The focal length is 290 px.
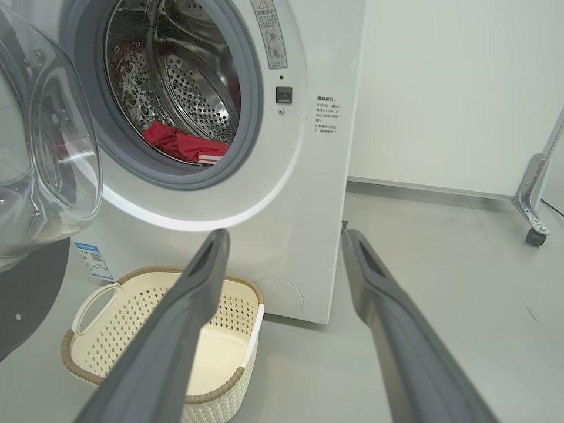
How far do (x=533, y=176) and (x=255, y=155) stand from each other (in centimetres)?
94.5

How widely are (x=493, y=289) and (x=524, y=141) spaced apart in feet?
1.603

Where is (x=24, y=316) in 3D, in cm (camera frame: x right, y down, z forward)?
(-25.6, 10.4, 26.2)

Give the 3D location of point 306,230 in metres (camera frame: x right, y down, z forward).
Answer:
(0.039, 0.031, 0.464)

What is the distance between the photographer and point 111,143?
1.626 feet

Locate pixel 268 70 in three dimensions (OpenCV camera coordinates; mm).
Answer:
(-18, -181, 380)

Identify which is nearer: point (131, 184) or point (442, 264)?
point (131, 184)

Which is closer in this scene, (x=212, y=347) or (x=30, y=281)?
(x=30, y=281)

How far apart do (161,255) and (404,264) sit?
611mm

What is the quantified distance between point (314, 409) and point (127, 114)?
25.04 inches

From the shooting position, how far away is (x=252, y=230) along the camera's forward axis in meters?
0.484

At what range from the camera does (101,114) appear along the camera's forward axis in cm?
49.9

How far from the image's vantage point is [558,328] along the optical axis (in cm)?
58.2

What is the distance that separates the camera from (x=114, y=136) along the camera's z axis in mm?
510

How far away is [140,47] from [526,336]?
109.8 centimetres

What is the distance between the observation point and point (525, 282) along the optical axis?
2.304 ft

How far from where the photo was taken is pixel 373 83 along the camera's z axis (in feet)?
2.946

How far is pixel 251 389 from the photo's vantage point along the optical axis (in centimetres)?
47.6

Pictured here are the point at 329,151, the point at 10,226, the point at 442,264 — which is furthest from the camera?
the point at 442,264

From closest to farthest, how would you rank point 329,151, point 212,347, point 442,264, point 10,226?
point 10,226
point 329,151
point 212,347
point 442,264

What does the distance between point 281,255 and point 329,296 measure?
4.98 inches

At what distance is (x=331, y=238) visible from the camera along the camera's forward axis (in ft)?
1.511

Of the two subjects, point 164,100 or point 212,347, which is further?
point 164,100
